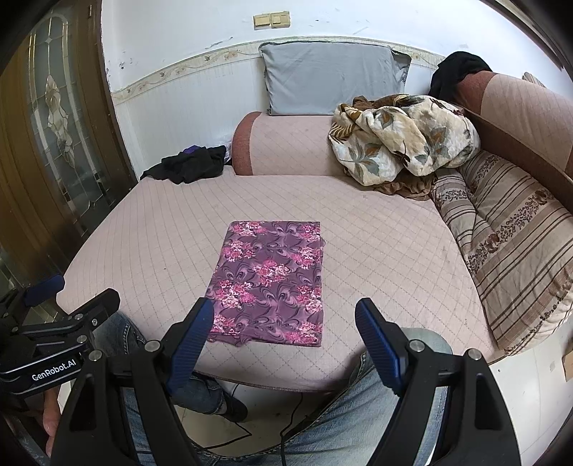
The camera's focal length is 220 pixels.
Which object lies further away from the lens, the surface at (150,346) or the surface at (392,223)? Answer: the surface at (392,223)
What's the range from the camera to the surface at (468,243)? I need it in mm. Answer: 444 millimetres
How far does the camera sit from the surface at (455,233)? I need it in mm. Answer: 505 millimetres
